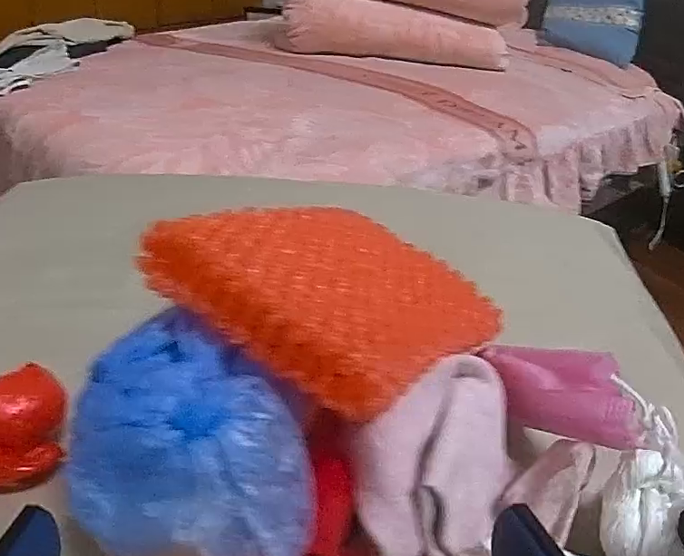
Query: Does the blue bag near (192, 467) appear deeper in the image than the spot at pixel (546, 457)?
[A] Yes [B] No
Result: B
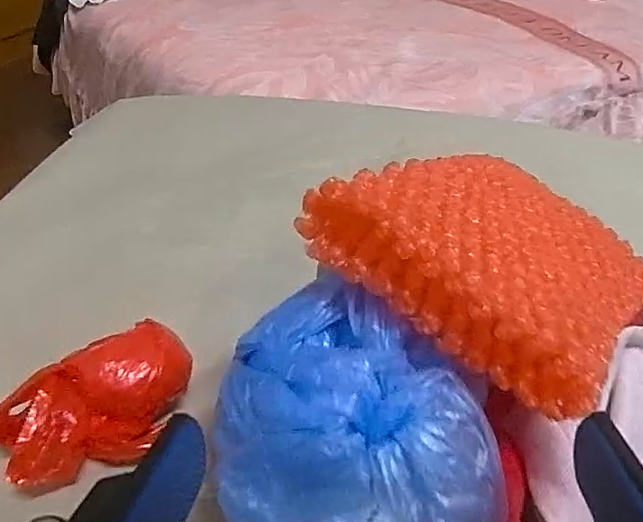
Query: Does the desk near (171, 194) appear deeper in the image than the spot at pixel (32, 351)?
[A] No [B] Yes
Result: B
